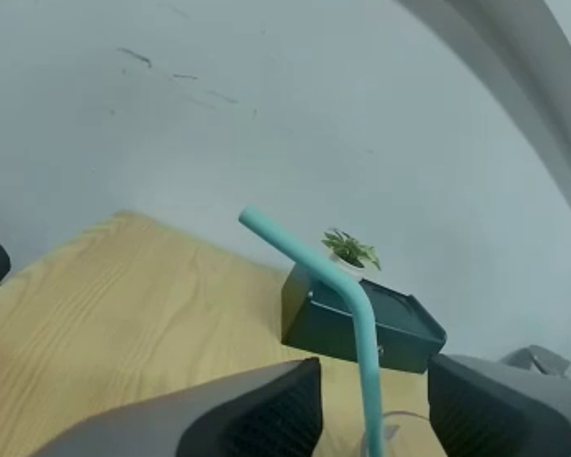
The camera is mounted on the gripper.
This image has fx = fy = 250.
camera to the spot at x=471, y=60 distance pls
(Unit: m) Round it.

0.39 m

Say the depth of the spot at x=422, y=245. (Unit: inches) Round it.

21 in

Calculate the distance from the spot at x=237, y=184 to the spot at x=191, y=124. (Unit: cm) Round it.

13 cm

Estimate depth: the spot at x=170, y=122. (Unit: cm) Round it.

42 cm

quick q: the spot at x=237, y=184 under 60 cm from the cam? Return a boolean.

True

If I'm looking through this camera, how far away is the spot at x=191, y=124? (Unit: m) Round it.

0.42 m

